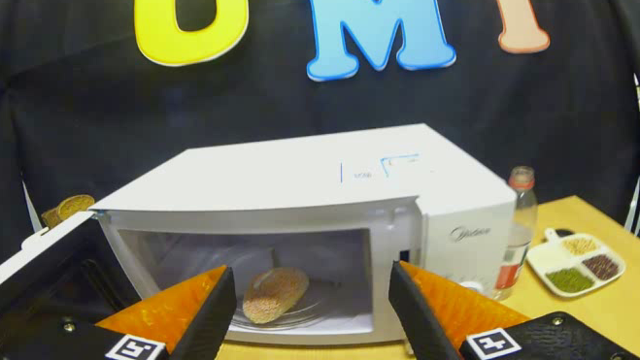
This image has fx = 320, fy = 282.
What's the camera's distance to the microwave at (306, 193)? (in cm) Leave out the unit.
27.3
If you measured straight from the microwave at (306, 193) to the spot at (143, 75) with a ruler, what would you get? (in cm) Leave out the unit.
59.2
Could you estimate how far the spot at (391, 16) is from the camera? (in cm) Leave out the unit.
57.1
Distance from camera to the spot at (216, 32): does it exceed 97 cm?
No
